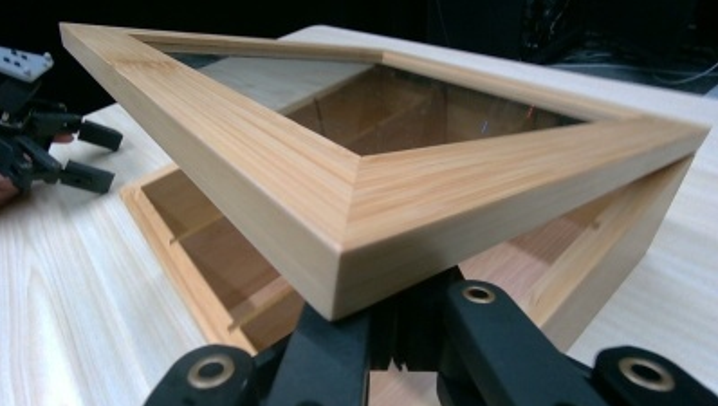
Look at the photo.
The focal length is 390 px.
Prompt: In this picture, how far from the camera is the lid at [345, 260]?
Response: approx. 0.059m

